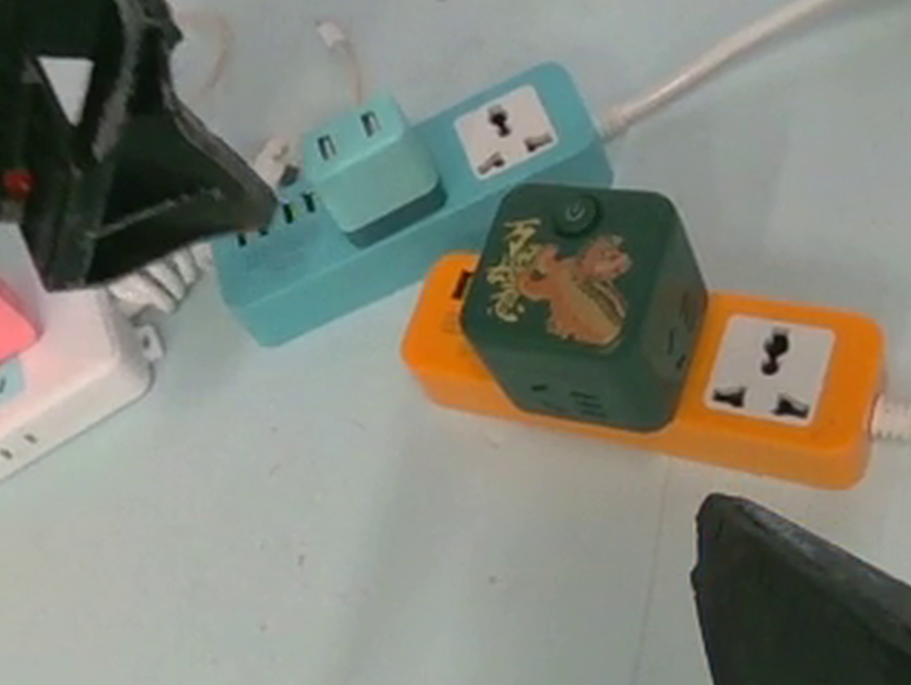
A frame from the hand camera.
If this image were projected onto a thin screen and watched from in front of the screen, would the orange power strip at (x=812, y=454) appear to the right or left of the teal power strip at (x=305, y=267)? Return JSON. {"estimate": "right"}
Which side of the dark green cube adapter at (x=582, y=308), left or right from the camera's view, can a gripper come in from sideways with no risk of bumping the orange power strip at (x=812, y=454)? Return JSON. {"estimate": "left"}
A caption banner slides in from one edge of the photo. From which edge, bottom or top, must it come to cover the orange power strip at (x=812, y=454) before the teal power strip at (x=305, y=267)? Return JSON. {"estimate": "bottom"}
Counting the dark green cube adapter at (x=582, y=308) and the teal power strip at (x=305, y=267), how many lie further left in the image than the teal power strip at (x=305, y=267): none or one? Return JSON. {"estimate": "none"}
